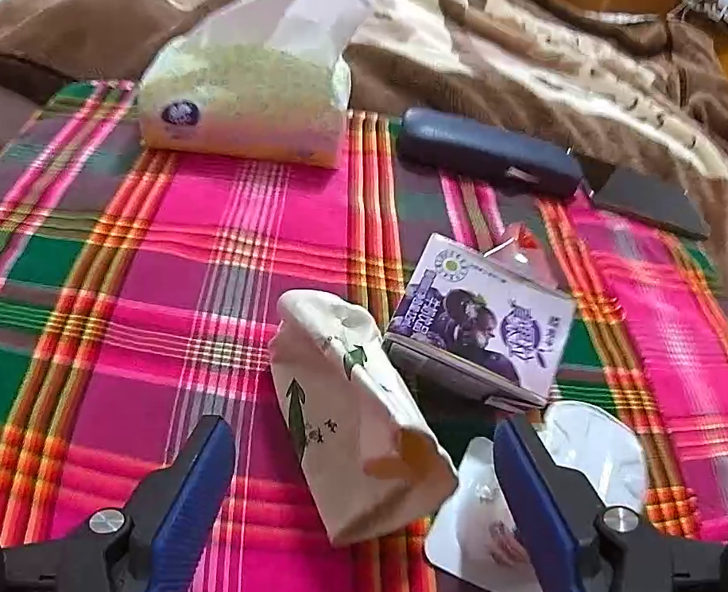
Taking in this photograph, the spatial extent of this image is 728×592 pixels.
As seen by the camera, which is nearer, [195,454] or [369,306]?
[195,454]

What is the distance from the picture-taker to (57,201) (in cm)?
24.3

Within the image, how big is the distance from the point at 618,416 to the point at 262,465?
0.18 metres

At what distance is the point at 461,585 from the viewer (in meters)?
0.15

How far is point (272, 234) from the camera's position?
0.26 m

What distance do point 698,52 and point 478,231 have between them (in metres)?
1.56

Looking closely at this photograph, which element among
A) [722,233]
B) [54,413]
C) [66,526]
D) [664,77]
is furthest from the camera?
[664,77]

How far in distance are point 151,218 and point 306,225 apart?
88mm

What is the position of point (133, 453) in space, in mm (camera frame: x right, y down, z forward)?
(-86, 59, 163)

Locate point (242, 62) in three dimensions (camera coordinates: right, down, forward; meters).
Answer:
(-0.077, -0.148, 0.280)

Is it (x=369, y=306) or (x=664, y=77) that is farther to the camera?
(x=664, y=77)

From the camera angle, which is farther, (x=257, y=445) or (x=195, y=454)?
(x=257, y=445)

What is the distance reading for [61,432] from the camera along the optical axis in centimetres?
15.9

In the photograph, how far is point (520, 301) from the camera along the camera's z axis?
197 millimetres

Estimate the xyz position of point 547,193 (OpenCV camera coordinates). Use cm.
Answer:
(14.1, -7.9, 35.4)

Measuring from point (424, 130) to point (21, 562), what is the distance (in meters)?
0.34

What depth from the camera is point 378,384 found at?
14.6 cm

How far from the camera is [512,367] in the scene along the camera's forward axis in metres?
0.18

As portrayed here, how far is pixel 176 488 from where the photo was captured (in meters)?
0.08

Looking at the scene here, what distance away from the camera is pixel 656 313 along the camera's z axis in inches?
11.36

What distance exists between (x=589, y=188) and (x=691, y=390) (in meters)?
0.19

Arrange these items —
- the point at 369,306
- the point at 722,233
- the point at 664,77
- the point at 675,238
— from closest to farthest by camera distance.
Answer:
the point at 369,306
the point at 675,238
the point at 722,233
the point at 664,77

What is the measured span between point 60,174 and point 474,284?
25.5 centimetres
